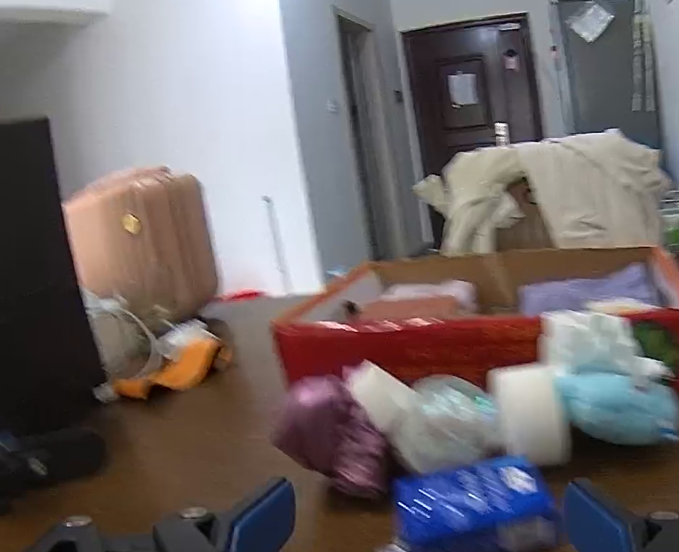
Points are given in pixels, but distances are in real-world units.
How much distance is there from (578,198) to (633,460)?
0.96m

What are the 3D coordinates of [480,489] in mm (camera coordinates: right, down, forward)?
(67, 104, 243)

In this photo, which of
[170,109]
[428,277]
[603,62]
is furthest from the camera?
[170,109]

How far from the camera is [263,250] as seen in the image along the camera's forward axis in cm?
321.0

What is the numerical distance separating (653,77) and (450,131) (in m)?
2.32

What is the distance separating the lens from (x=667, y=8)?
1.93 meters

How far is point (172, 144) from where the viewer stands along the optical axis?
128.86 inches

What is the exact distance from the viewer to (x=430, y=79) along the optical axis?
4.65 m

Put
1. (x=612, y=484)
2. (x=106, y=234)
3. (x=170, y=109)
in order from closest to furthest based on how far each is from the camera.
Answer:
(x=612, y=484) < (x=106, y=234) < (x=170, y=109)

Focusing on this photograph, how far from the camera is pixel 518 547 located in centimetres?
22.0

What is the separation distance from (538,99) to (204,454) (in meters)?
4.62

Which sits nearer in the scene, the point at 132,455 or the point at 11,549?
the point at 11,549

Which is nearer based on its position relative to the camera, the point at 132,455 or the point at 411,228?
the point at 132,455

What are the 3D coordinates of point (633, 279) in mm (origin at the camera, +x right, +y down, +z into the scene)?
(283, -3, 471)

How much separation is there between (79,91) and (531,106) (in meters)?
3.65

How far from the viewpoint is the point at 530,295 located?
1.735 feet

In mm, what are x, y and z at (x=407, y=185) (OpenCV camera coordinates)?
(567, -790, 4643)

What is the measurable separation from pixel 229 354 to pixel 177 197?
0.29 m

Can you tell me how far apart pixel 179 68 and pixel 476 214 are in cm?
261.5

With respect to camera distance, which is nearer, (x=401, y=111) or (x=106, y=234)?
(x=106, y=234)

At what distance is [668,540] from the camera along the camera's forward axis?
7.0cm

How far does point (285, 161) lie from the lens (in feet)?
9.88

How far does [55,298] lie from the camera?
1.716 feet
